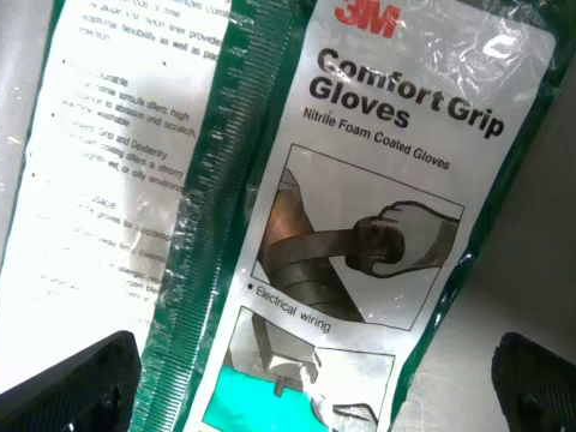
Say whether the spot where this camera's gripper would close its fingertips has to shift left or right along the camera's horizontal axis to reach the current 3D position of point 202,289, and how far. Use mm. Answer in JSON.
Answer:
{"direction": "left", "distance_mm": 30}

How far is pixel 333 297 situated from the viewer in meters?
0.112

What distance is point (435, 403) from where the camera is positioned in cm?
11.6

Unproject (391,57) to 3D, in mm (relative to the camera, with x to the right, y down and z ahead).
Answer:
(28, -42, 102)

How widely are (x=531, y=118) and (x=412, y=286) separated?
0.185ft

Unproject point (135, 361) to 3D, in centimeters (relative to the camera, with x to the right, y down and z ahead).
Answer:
(-4.0, 3.8, 10.4)

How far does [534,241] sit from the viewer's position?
0.107m

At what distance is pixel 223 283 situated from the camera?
11.6 centimetres

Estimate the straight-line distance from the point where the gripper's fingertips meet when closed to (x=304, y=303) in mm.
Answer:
20

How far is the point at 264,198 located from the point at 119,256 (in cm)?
5.0

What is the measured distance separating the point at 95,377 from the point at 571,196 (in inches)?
5.04

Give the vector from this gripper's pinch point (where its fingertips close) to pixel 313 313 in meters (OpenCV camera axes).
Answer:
(0.002, -0.005, 0.019)

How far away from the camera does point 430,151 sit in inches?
4.09

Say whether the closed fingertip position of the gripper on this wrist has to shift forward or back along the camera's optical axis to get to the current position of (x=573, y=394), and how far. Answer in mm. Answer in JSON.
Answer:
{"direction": "back", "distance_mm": 31}

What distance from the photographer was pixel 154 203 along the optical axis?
11.7cm

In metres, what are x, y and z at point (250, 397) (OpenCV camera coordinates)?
(-0.012, 0.056, 0.121)

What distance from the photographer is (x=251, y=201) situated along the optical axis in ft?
0.367

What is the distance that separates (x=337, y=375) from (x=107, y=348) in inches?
2.54

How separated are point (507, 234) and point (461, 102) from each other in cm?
4.0

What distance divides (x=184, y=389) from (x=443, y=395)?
8.0 centimetres

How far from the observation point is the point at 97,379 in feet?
0.279

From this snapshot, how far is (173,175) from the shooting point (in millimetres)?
115
